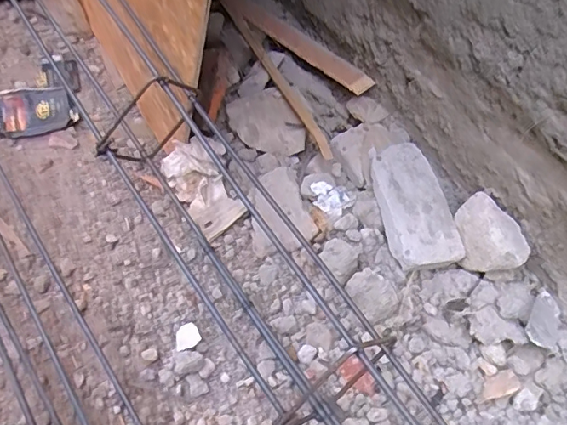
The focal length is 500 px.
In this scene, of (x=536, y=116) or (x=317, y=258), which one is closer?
(x=536, y=116)

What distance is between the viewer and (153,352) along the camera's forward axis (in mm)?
536

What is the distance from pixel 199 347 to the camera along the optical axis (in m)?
0.539

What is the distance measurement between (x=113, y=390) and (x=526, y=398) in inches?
16.67

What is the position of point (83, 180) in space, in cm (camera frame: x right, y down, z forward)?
(-25.7, -4.1, 63.7)

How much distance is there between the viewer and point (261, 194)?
1.986ft

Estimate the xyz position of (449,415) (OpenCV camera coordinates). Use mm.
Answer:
(171, 209, 511)

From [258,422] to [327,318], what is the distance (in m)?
0.131

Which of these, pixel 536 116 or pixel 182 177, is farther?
pixel 182 177

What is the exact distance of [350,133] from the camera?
2.076 feet

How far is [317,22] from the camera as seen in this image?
672mm

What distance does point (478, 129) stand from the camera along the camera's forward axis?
52.9 cm

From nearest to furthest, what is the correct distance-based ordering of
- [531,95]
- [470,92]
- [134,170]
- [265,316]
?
[531,95], [470,92], [265,316], [134,170]

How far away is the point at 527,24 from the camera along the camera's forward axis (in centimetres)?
40.4

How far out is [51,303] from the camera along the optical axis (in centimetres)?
56.0

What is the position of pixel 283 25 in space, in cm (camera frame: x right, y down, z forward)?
(-0.1, -26.7, 70.8)

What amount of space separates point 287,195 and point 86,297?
25.7 cm

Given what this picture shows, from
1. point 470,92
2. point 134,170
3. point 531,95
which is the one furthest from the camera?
point 134,170

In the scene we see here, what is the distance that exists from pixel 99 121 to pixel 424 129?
444 millimetres

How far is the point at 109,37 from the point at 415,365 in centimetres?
57.6

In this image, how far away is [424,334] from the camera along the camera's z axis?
545 millimetres

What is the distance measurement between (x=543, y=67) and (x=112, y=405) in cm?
51.6
